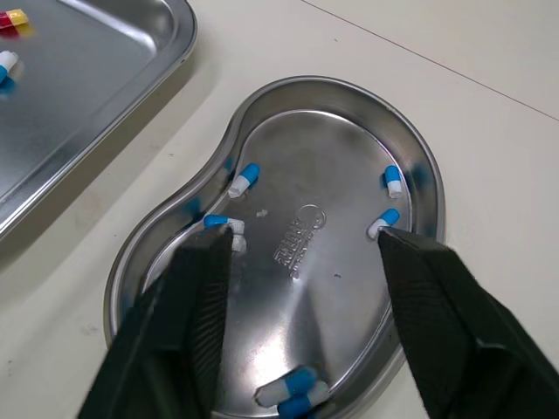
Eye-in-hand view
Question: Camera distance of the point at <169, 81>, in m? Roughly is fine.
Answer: 0.20 m

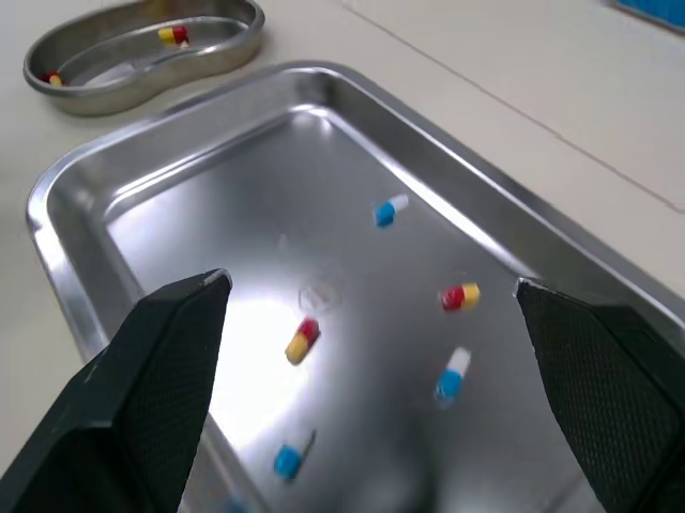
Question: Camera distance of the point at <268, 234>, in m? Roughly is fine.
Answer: 0.24 m

